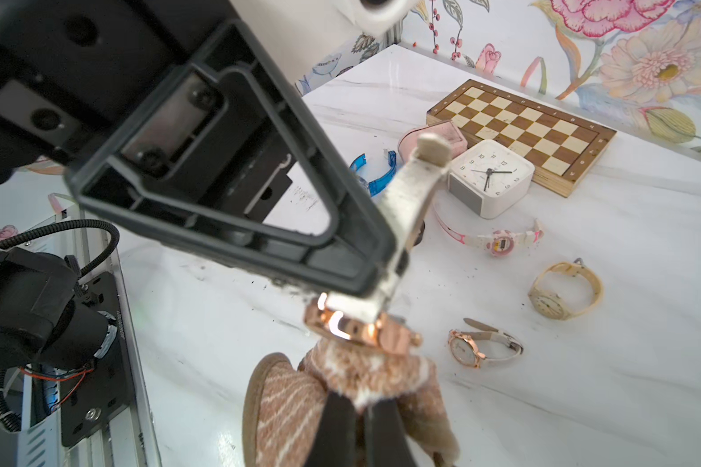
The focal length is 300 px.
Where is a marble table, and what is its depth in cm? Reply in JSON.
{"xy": [657, 387], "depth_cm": 26.5}
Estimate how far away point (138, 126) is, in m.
0.075
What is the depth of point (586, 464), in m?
0.243
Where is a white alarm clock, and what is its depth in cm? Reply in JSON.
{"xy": [490, 175], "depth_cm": 40.1}
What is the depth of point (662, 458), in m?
0.238
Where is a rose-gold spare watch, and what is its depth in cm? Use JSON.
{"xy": [481, 345], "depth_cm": 30.8}
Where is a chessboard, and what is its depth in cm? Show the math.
Pixel: (522, 130)
Edge pixels: (452, 91), (591, 165)
Span in pixels = √((591 - 452)² + (165 - 91)²) = 157 px
Actual span ≈ 24.4 cm
Depth = focal length × actual span / span in pixels = 300 × 24.4 / 157 = 46.6 cm
